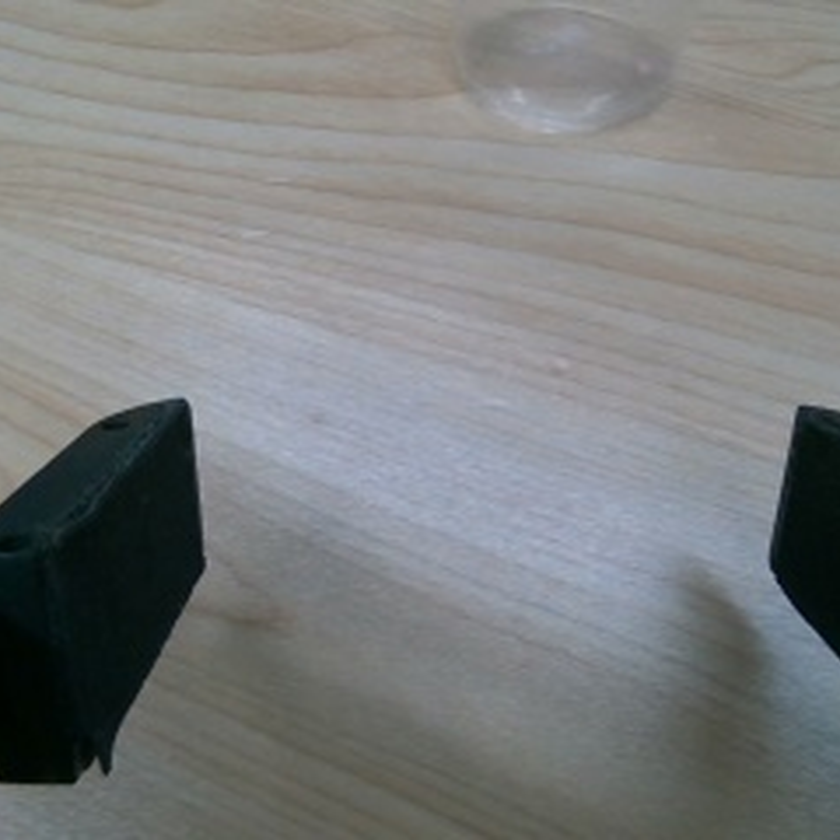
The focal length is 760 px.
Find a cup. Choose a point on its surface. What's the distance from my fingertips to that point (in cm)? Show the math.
Where the fingertips would meet: at (482, 464), depth: about 11.2 cm
Cup: at (565, 61), depth: about 17.4 cm
Ahead = object depth - fingertip depth = 17.4 - 11.2 = 6.2 cm
Right of the fingertips: about 2.4 cm
Down from the fingertips: about -8.9 cm
Total distance = sqrt(ahead^2 + right^2 + down^2) = sqrt(6.2^2 + 2.4^2 + (-8.9)^2) = 11.1 cm
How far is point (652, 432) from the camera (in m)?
0.124
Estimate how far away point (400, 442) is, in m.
0.124
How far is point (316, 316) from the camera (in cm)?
13.7
